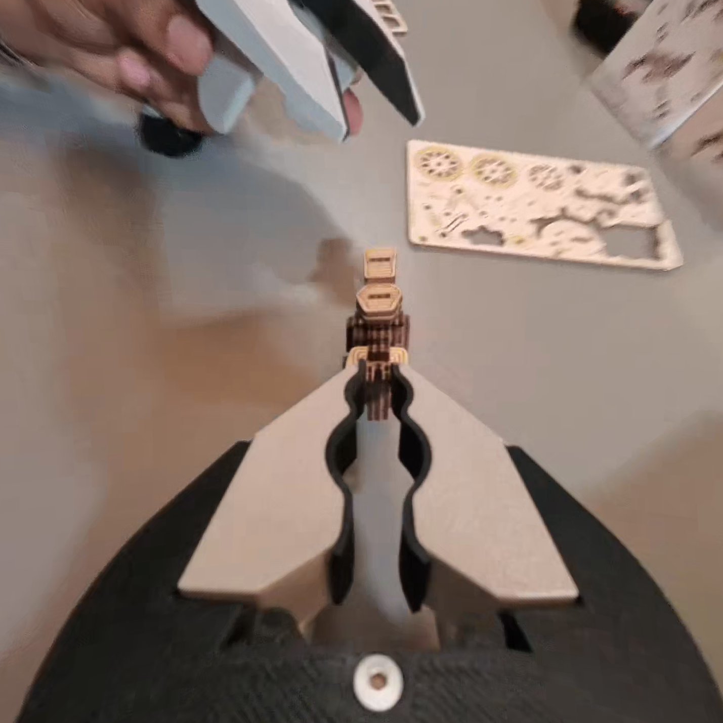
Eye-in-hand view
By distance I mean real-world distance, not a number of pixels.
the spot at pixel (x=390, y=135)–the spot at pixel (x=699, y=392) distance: 244 millimeters
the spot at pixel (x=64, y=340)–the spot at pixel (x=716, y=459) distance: 315 millimeters
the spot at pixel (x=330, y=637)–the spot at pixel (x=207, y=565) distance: 103 millimeters
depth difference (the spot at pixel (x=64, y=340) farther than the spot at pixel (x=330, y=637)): 54 millimeters
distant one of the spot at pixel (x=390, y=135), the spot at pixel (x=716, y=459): the spot at pixel (x=390, y=135)
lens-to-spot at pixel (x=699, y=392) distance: 206 millimeters
